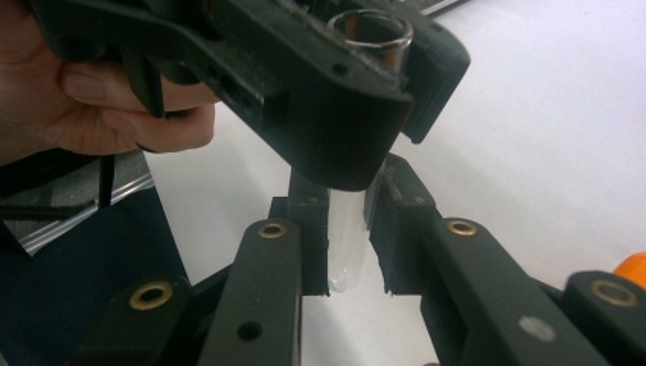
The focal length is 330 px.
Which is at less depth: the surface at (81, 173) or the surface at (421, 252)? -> The surface at (421, 252)
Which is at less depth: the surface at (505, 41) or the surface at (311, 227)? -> The surface at (311, 227)
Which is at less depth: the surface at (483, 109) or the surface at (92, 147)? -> The surface at (92, 147)
